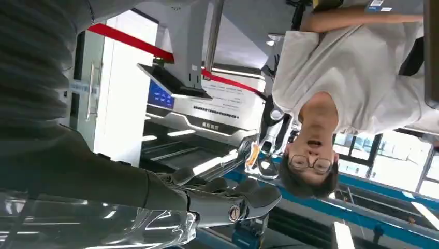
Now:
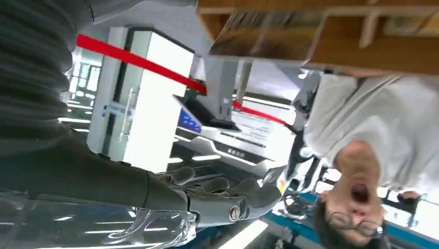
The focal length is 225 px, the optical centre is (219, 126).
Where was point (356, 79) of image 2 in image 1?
[317, 34]
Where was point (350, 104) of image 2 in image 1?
[313, 59]
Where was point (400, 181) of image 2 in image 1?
[356, 126]
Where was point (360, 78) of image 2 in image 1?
[320, 33]
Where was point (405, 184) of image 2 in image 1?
[360, 128]
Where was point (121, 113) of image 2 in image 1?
[84, 92]
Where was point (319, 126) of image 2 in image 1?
[284, 82]
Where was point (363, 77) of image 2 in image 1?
[324, 32]
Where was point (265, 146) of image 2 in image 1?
[238, 117]
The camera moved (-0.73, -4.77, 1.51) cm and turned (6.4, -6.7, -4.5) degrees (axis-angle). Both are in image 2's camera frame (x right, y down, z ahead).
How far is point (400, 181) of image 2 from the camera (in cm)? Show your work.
In image 1: (356, 126)
Lens distortion: small
With the camera's turn undone = (356, 126) rotated by (-6.4, 6.7, 4.5) degrees = (395, 165)
Shift in y = 165 - 181 = -16 px
Pixels from centre = 165 - 126 = 39 px
Depth = (focal length * move down - pixels from centre * move ahead) / shift = (225 * (-4.77) - 39 * 1.51) / (-16) = (-1073.25 - 58.89) / (-16) = -1132.14 / (-16) = 70.8 cm
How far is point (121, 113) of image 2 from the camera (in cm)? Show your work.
In image 1: (84, 92)
Lens distortion: small
With the camera's turn undone = (84, 92) rotated by (-6.4, 6.7, 4.5) degrees = (121, 110)
Shift in y = 110 - 113 = -3 px, too small to triangulate
Depth by eye ≈ 328.4 cm
